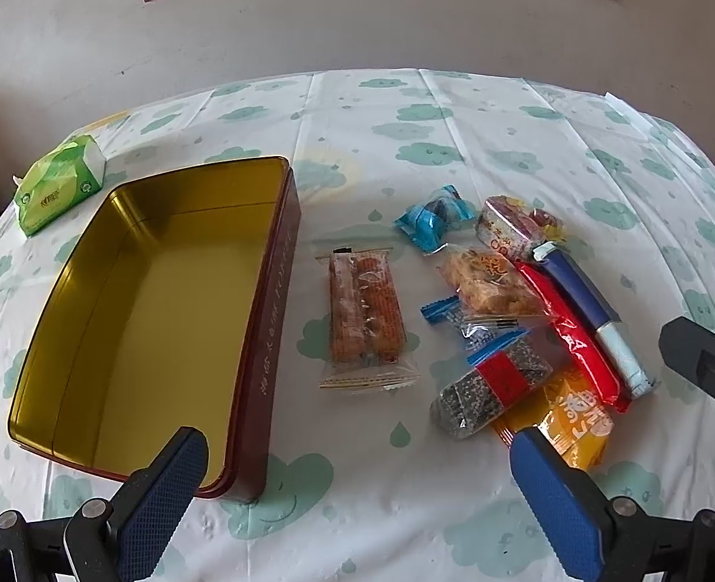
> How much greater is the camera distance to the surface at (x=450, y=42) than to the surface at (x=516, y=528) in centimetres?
80.3 cm
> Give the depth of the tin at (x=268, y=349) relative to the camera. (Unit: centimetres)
19.5 cm
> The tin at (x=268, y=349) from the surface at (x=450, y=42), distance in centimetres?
118.6 cm
